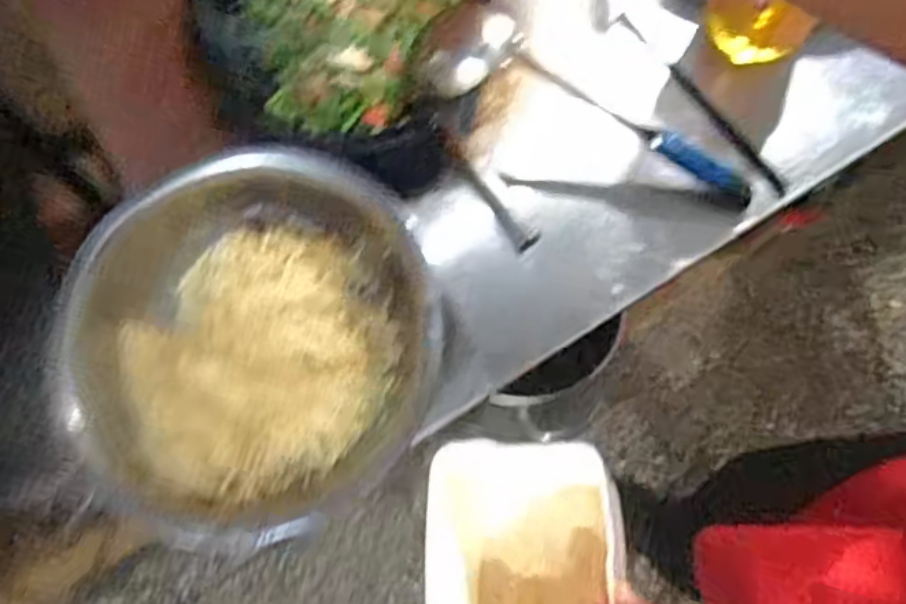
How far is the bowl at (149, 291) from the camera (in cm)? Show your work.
Endpoints: (263, 148), (261, 547)
True size ≈ 35.9 cm
Size in pixels = √((263 − 261)² + (547 − 148)²) = 399 px
Focal length ≈ 770 px
Distance = focal length × true size ÷ size in pixels = 770 × 35.9 ÷ 399 = 69.3 cm
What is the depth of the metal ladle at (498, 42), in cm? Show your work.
Endpoints: (414, 64), (750, 183)
True size ≈ 36.2 cm
Size in pixels = √((750 − 414)² + (183 − 64)²) = 356 px
Distance = focal length × true size ÷ size in pixels = 770 × 36.2 ÷ 356 = 78.3 cm
